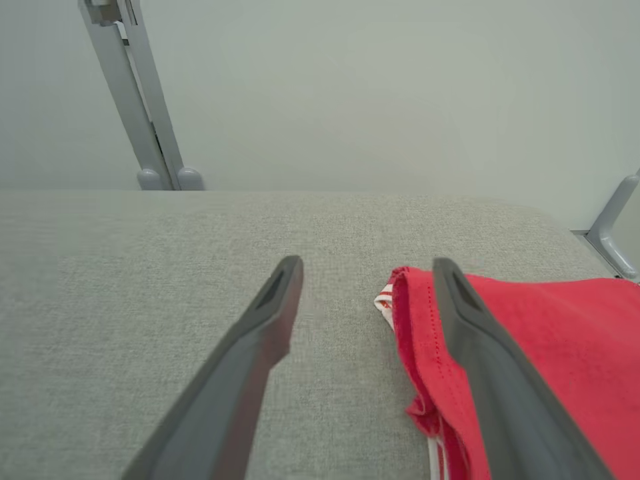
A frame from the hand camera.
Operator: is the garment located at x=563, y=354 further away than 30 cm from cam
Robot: no
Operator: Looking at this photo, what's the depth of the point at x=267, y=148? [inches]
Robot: 23.9
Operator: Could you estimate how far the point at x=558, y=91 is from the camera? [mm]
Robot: 540
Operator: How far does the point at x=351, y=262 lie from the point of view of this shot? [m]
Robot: 0.258
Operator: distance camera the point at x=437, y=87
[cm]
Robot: 53.9
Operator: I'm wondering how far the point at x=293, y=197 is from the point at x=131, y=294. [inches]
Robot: 7.0
